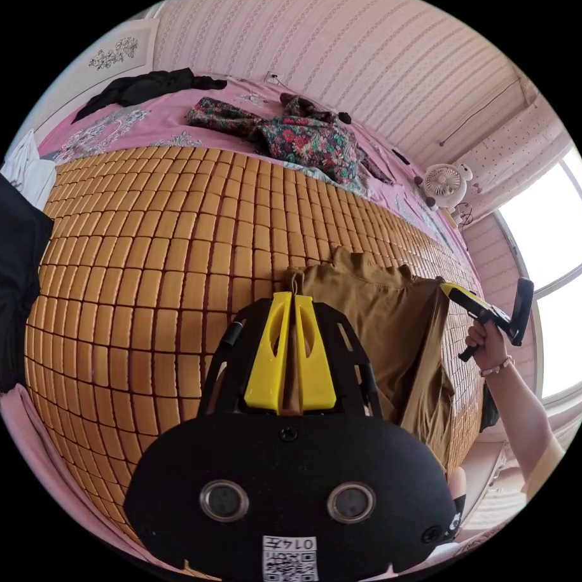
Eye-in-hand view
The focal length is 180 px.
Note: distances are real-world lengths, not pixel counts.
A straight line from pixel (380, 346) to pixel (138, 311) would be 32.4 centimetres long.
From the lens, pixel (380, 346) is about 25.5 centimetres away.
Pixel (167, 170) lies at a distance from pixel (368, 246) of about 38.6 centimetres.
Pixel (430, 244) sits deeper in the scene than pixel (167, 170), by 29.8 centimetres.
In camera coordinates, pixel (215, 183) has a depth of 23.2 centimetres.
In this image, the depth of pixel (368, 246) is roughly 32.7 centimetres.
